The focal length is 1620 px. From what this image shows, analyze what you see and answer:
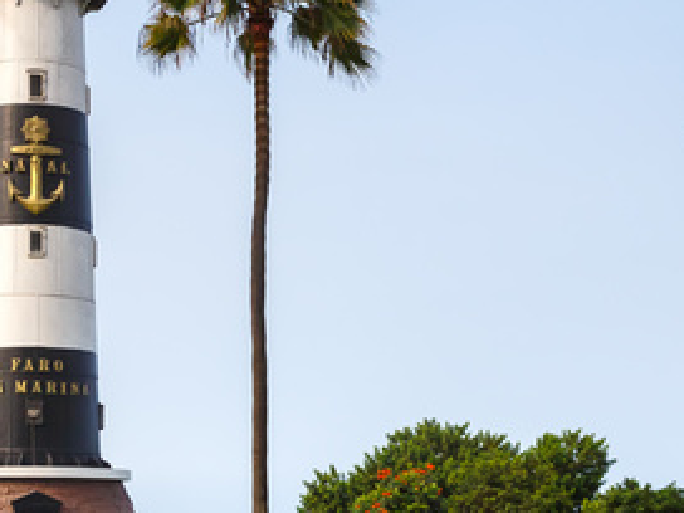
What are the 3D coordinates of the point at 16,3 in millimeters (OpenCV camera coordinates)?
(-9307, -7225, 46109)

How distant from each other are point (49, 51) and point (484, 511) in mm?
17656

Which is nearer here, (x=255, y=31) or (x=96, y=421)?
(x=255, y=31)

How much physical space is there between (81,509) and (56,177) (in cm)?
913

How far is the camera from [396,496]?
51.4m

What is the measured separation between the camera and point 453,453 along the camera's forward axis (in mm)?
72710

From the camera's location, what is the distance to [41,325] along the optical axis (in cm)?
4498

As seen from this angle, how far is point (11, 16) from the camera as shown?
4610 centimetres

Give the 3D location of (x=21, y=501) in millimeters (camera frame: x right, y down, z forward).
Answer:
(-8488, 6468, 43544)

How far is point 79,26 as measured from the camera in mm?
46893

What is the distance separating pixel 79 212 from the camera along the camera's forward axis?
4600 cm

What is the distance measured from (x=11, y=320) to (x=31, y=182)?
152 inches

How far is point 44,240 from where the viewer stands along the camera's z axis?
45.2 meters

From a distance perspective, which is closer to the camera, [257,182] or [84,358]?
[257,182]

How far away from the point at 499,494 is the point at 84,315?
41.2 feet

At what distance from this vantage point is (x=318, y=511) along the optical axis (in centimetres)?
7260

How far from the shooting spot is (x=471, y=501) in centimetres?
4484

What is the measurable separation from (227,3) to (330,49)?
2758 millimetres

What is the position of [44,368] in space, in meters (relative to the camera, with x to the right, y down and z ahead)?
(-8.20, 3.06, 44.99)

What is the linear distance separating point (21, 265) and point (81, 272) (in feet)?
5.90
